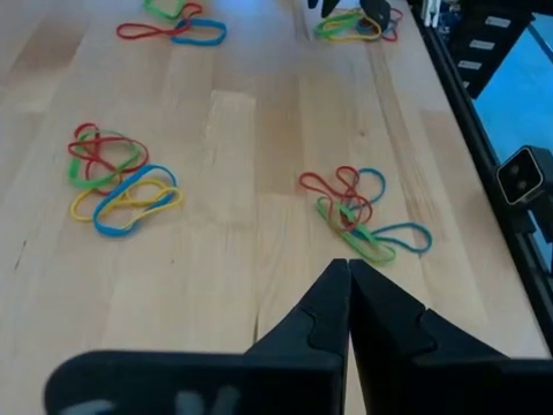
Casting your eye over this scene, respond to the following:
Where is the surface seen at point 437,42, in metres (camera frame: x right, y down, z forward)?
(0.229, -0.236, 0.517)

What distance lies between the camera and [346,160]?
0.362 meters

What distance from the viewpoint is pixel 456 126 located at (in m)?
0.421

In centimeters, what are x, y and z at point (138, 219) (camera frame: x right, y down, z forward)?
(-10.5, 0.9, 29.4)

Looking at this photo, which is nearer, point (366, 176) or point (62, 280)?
point (62, 280)

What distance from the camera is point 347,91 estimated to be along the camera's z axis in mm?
426

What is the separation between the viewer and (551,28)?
2447 millimetres

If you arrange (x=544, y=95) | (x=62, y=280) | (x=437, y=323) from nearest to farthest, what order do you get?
(x=437, y=323) → (x=62, y=280) → (x=544, y=95)

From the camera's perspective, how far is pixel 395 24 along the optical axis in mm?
534

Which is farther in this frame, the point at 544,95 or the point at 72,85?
the point at 544,95

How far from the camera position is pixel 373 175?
1.165ft

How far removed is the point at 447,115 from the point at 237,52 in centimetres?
25.7

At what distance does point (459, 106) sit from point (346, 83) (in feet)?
0.464

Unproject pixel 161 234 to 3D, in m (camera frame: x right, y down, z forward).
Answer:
(-0.087, 0.021, 0.291)

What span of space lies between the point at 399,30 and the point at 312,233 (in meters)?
0.382

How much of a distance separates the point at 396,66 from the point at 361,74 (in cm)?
6.1

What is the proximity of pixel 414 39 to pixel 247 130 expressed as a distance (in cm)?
31.6

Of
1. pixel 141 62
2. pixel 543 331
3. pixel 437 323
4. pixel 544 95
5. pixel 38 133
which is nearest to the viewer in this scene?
pixel 437 323

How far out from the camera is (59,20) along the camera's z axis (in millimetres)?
427

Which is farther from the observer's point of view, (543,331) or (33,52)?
(33,52)

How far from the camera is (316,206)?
32.4 centimetres

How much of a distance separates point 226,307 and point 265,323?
0.097 ft

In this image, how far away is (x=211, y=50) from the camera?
1.427ft
